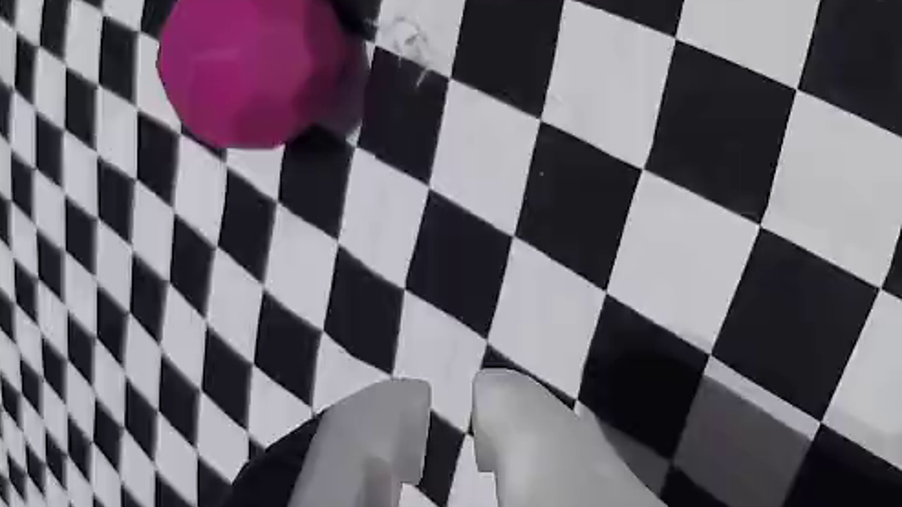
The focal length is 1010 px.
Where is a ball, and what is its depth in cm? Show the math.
Position in the image: (258, 53)
Edge pixels: (168, 97), (333, 15)
Size in the image = √((333 - 168)² + (97 - 15)²) = 184 px
Physical size ≈ 3.3 cm
Distance from the camera = focal length × physical size / size in the image = 1010 × 3.3 / 184 = 18.1 cm
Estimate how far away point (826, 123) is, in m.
0.12
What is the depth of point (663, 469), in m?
0.15
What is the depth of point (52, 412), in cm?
33.7
